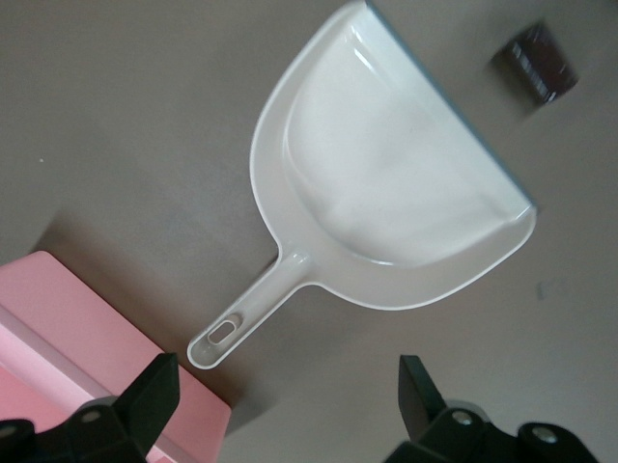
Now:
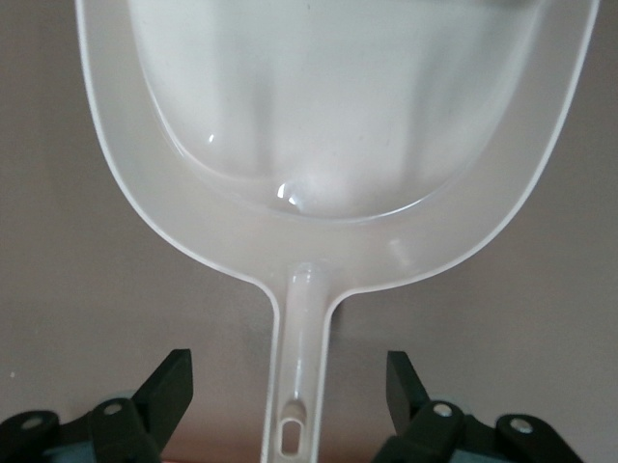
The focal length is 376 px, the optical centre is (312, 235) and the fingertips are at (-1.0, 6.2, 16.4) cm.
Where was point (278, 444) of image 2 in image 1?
[212, 331]
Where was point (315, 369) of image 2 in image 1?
[266, 308]
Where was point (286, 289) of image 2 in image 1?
[286, 256]
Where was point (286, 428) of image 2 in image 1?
[224, 325]
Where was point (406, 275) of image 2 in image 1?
[350, 295]
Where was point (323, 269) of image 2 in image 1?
[311, 261]
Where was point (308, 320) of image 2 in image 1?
[285, 281]
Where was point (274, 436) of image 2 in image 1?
[216, 325]
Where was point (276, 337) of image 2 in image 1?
[264, 278]
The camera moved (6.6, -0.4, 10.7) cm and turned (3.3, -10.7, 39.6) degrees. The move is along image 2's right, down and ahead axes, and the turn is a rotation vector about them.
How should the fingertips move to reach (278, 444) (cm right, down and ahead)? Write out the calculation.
Same point in image 1: (212, 331)
Lens distortion: small
With the camera's turn undone = (212, 331) rotated by (-3.3, 10.7, -39.6) degrees = (369, 370)
Disparity in x = 369 − 278 = 91 px
Pixels from centre = 369 − 312 = 57 px
Depth = (focal length × move right − pixels from centre × move ahead) / disparity = (376 × 6.6 − 57 × 10.7) / 91 = (2481.6 − 609.9) / 91 = 1871.7 / 91 = 20.6 cm
Right of the camera = (x − centre x) × depth / focal length = (278 − 312) × 20.6 / 376 = -1.9 cm
Down from the camera = (y − centre y) × depth / focal length = (444 − 235) × 20.6 / 376 = 11.5 cm
From the fingertips = (right, down, depth) − fingertips = (-1.9, 11.5, 20.6) − (-1.0, 6.2, 16.4) = (-0.9, 5.3, 4.2) cm
Between the fingers? no
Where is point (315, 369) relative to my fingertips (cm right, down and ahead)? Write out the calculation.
Same point in image 1: (266, 308)
Lens distortion: small
With the camera's turn undone = (266, 308) rotated by (-3.3, 10.7, -39.6) degrees = (396, 319)
Disparity in x = 396 − 315 = 81 px
Pixels from centre = 396 − 312 = 84 px
Depth = (focal length × move right − pixels from centre × move ahead) / disparity = (376 × 6.6 − 84 × 10.7) / 81 = (2481.6 − 898.8) / 81 = 1582.8 / 81 = 19.5 cm
Right of the camera = (x − centre x) × depth / focal length = (315 − 312) × 19.5 / 376 = 0.2 cm
Down from the camera = (y − centre y) × depth / focal length = (369 − 235) × 19.5 / 376 = 6.9 cm
From the fingertips = (right, down, depth) − fingertips = (0.2, 6.9, 19.5) − (-1.0, 6.2, 16.4) = (1.2, 0.7, 3.1) cm
Between the fingers? no
